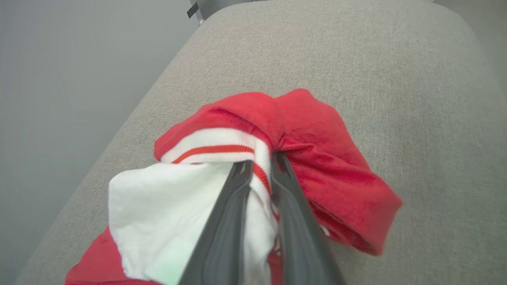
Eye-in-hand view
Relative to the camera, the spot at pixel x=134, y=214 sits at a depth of 5 in.
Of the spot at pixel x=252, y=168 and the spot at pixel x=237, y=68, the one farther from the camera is the spot at pixel x=237, y=68.
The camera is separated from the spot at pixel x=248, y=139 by 4 in.
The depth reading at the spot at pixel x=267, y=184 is 3 in.
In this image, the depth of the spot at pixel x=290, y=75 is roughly 10 in.
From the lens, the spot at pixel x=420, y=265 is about 5 in away.
